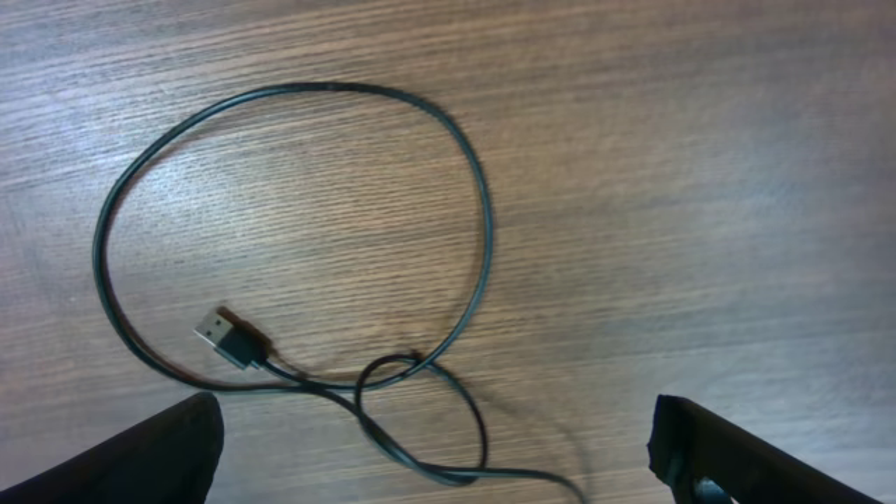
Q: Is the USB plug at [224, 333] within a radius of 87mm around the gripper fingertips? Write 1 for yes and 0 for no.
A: 0
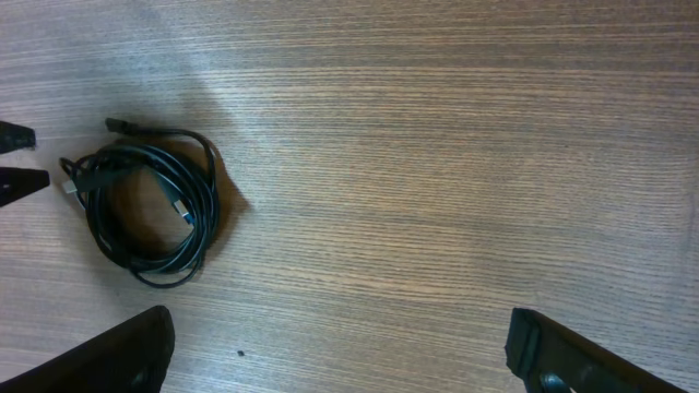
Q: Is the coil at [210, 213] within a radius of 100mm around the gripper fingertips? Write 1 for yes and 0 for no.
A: 0
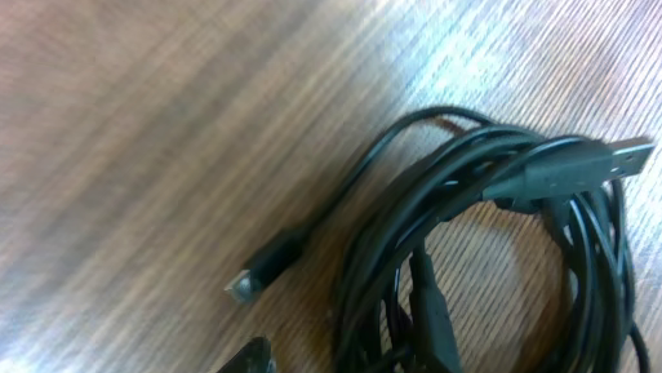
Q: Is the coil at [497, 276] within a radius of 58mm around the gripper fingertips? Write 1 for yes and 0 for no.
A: 0
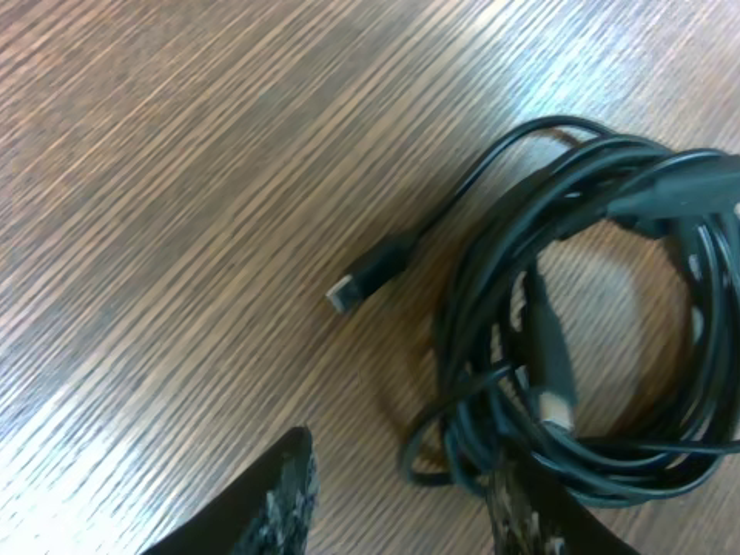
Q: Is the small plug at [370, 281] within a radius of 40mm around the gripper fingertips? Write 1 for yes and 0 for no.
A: 0
